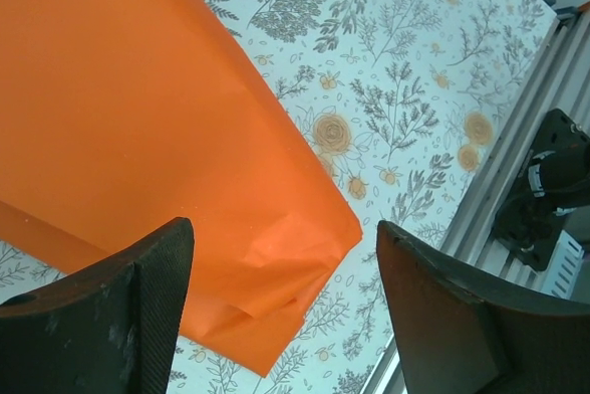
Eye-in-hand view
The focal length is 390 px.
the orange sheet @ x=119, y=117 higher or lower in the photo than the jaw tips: Higher.
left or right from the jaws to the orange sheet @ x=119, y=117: Left.
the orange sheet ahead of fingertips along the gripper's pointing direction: 114 mm.
